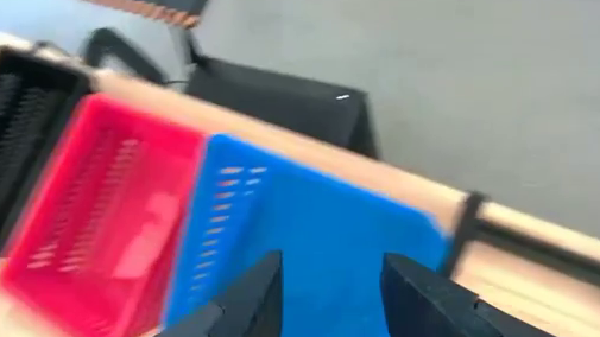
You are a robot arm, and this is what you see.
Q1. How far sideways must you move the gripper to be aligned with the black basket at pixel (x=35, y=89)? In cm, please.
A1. left by 26.6 cm

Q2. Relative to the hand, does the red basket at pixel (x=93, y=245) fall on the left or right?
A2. left

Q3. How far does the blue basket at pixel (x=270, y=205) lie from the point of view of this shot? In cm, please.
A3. roughly 24.0 cm

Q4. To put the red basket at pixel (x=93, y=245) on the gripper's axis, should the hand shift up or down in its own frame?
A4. down

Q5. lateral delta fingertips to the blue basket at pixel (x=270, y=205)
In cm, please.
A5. left by 3.1 cm

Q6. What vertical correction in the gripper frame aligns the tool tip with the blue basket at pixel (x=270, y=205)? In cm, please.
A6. down by 3.2 cm

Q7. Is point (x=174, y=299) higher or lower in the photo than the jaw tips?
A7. lower

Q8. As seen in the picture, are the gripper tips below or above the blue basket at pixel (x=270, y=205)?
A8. below

